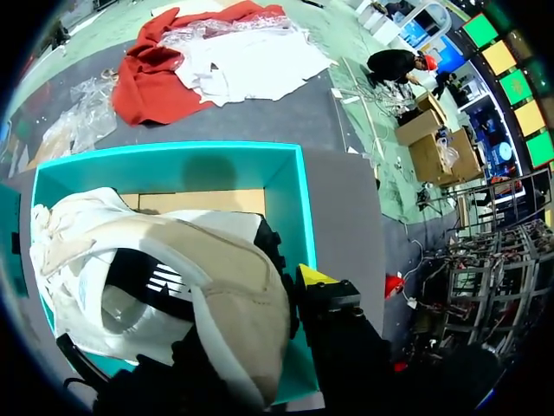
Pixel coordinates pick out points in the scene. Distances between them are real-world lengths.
[INFO] distance from the point at (422, 124) to the point at (263, 106): 1.69 m.
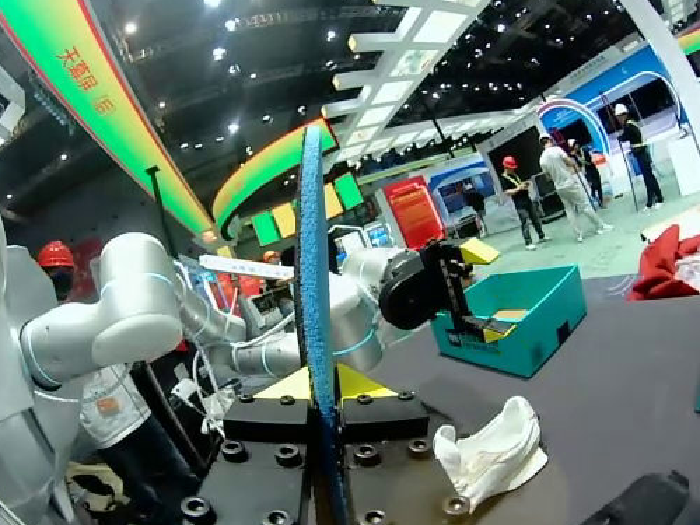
[INFO] distance from the point at (415, 142) to the point at (104, 294): 9.38 m.
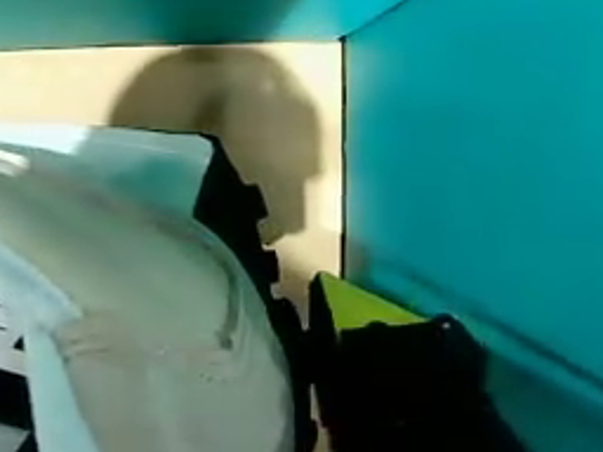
[INFO] distance from the point at (500, 321) to the point at (319, 22): 0.09 m.
